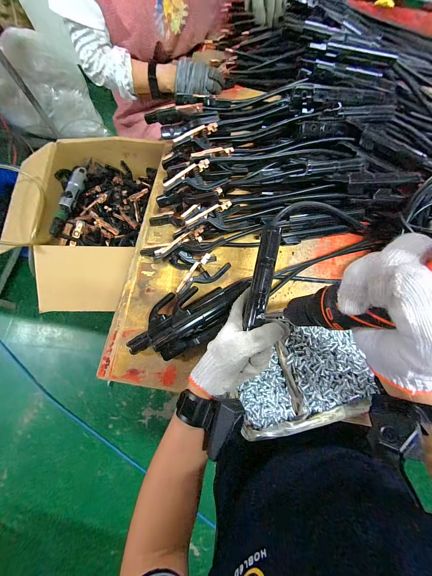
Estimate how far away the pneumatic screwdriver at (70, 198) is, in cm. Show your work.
Edge pixels: (85, 166), (51, 235)
Physical size across the view ≈ 22.2 cm
Apparent size = √((85 - 51)² + (235 - 166)²) = 77 px
Focal length ≈ 210 px
Distance = focal length · physical size / apparent size = 210 · 22.2 / 77 = 60.5 cm
